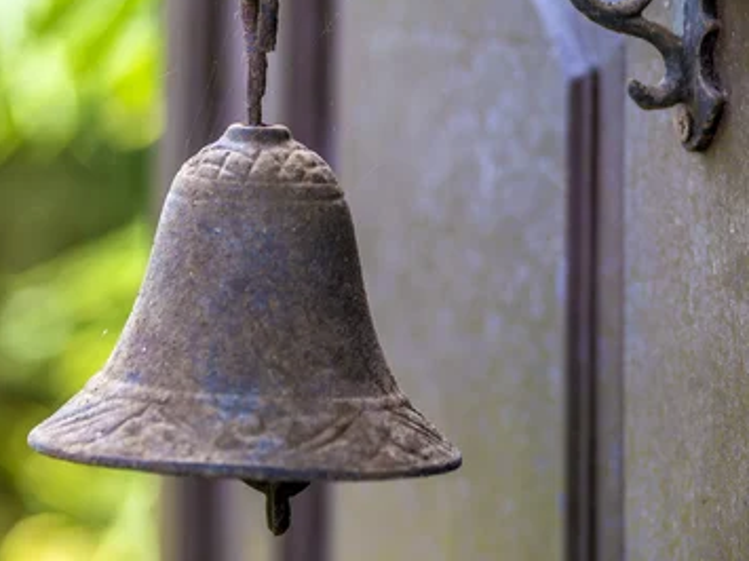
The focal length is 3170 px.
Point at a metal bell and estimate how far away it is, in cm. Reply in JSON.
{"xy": [250, 338], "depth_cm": 80.0}
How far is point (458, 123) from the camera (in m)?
1.109
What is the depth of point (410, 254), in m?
1.146
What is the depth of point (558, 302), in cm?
101.9
